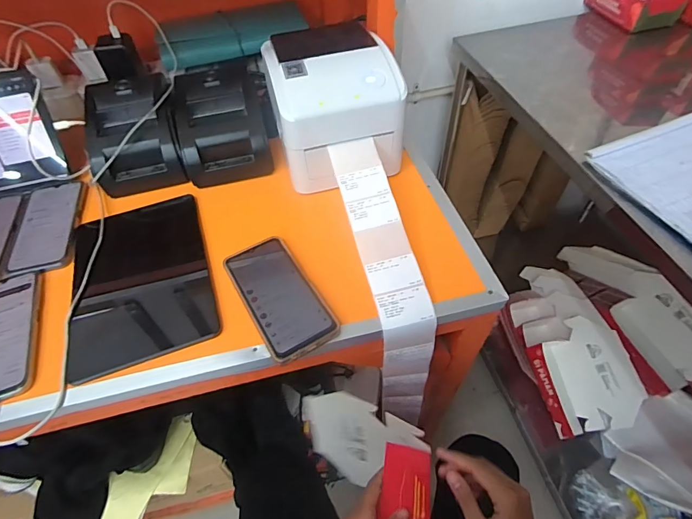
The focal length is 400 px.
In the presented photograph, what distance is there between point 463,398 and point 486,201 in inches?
26.59

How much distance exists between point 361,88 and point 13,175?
553 mm

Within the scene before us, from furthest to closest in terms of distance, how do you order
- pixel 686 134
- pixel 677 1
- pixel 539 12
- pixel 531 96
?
pixel 539 12, pixel 677 1, pixel 531 96, pixel 686 134

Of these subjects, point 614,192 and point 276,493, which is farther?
point 276,493

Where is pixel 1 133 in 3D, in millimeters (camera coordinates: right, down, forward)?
(-519, -190, 594)

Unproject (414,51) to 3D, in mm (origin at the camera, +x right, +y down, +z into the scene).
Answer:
(168, -509, 974)

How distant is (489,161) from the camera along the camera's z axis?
1099 millimetres

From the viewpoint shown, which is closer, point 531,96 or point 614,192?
point 614,192

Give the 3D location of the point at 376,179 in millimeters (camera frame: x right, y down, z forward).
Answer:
(40, -104, 516)

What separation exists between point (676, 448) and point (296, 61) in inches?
49.67

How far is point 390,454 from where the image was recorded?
1.526 feet

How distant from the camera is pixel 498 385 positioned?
4.103 feet

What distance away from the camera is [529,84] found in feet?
2.46

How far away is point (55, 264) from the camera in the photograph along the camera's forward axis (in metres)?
0.52

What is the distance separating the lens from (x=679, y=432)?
1.02 meters

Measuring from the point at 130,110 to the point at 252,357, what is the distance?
42.8 centimetres

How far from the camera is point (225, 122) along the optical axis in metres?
0.58

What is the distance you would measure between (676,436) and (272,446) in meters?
1.02

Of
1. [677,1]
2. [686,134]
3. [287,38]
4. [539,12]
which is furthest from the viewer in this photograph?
[539,12]

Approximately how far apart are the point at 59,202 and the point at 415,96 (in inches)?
33.95

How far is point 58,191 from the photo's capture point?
60.4 centimetres

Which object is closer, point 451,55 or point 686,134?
point 686,134

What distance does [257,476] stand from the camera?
36.28 inches
